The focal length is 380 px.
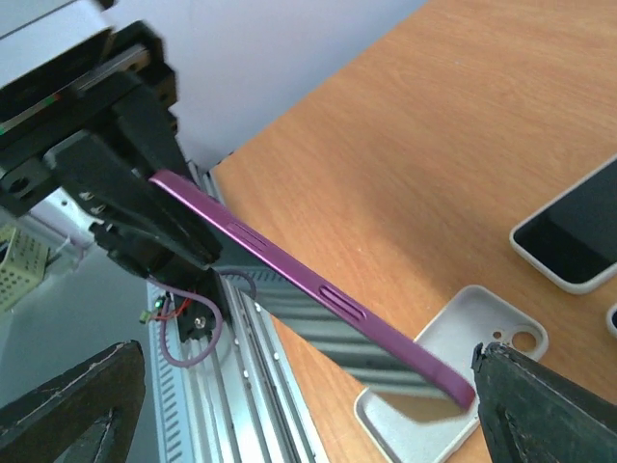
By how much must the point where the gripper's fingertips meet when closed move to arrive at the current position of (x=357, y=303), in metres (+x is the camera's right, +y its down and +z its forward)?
(0.016, -0.010, 0.027)

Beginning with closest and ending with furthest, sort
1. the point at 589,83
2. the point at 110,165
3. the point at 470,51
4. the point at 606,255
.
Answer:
the point at 110,165
the point at 606,255
the point at 589,83
the point at 470,51

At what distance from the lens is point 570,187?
12.86 inches

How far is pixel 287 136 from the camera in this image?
2.089 ft

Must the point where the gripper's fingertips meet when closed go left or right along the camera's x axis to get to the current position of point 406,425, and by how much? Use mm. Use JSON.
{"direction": "right", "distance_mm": 77}

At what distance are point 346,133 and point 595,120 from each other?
0.295 m

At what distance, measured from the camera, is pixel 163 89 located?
0.200m

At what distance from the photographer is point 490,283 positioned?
1.065 ft

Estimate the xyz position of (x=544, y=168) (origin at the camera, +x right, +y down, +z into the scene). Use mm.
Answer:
(229, -58, 361)

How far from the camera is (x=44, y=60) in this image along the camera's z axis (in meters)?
0.108

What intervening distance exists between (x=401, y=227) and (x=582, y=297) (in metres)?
0.172

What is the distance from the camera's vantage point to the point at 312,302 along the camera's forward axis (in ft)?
0.419

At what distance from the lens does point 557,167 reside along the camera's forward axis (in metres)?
0.355

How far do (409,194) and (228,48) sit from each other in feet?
1.416

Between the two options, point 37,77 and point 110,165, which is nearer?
point 37,77

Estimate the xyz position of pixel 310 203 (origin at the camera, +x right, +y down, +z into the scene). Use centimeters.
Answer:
(0.7, -3.4, 50.5)

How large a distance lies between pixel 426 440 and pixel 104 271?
0.605m

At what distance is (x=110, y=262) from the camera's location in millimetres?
683

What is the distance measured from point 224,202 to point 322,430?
0.392 m

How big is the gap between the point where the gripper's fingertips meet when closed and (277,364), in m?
0.312

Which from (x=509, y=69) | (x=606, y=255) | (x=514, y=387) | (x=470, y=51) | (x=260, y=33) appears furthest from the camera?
(x=260, y=33)

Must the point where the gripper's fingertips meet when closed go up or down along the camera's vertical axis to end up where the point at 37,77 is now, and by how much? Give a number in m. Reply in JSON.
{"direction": "up", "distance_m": 0.081}

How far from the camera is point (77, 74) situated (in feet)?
0.486

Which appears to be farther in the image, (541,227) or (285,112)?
(285,112)

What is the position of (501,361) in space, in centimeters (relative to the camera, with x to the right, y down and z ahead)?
(4.2, 2.8, 8.1)

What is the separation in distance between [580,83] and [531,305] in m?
0.262

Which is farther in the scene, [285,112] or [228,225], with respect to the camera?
[285,112]
